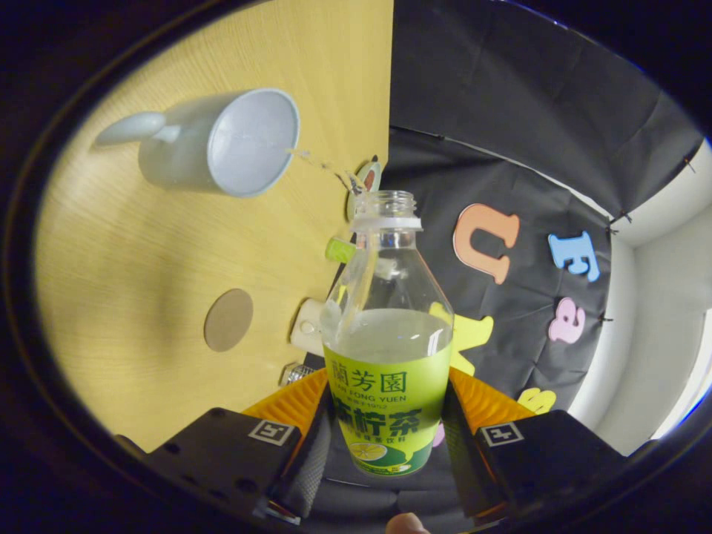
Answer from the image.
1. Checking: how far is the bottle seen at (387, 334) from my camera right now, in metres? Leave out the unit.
0.088
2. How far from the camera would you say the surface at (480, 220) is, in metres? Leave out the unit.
0.808
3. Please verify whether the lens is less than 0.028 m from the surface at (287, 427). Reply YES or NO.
NO.
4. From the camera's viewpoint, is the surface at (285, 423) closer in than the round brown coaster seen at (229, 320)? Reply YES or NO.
YES.
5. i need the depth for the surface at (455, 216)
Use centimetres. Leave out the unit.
81.1
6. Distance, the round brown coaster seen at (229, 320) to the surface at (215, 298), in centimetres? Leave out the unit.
6.6
